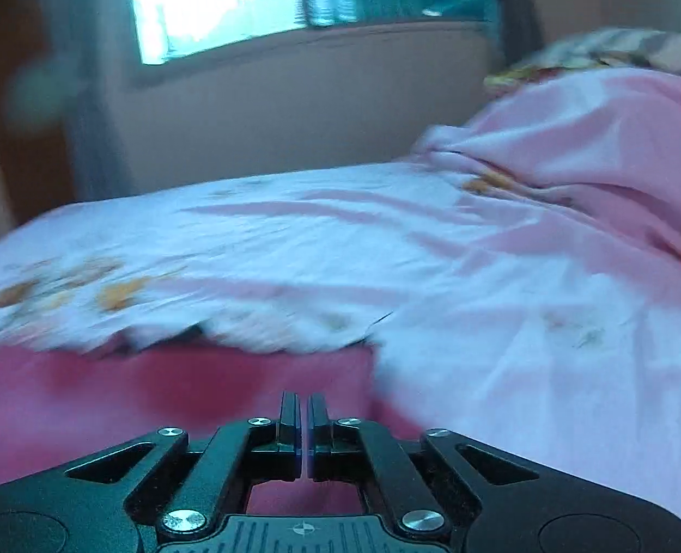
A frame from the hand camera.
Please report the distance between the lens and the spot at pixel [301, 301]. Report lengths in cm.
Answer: The spot at pixel [301, 301] lies at roughly 33.7 centimeters from the camera.
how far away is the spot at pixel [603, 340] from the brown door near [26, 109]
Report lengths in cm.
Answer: The spot at pixel [603, 340] lies at a distance from the brown door near [26, 109] of about 248.9 centimeters.
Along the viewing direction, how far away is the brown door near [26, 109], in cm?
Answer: Relative to the camera, the brown door near [26, 109] sits at a depth of 157.0 centimeters.
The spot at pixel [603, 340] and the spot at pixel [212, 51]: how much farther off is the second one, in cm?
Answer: The depth gap between the spot at pixel [603, 340] and the farther spot at pixel [212, 51] is 120.3 centimeters.
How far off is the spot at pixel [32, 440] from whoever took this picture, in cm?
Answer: The camera is separated from the spot at pixel [32, 440] by 18.6 centimeters.
